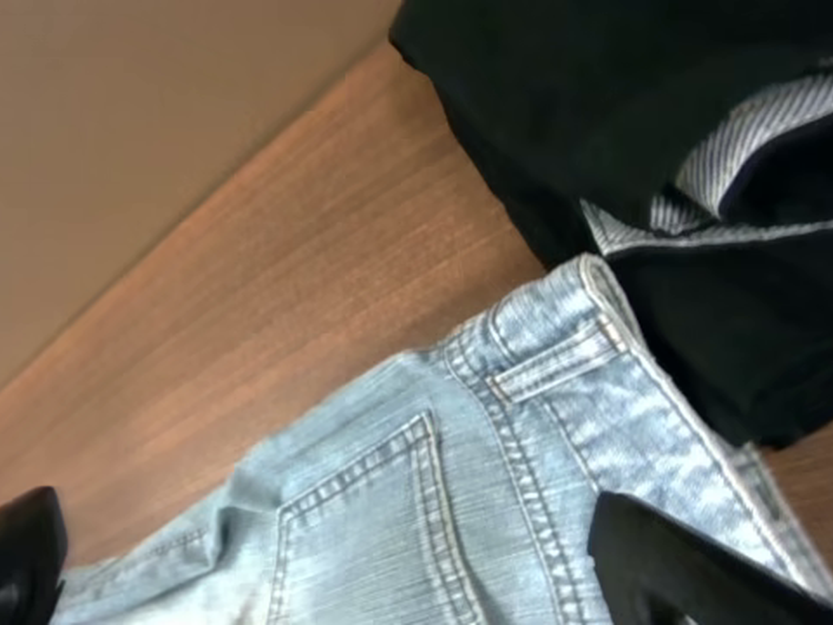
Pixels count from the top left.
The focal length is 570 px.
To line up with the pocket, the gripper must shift right.
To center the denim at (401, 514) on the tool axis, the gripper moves 3 cm right and 12 cm down.
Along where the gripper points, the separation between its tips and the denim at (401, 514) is 12 cm.
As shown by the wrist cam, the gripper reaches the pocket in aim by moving down.
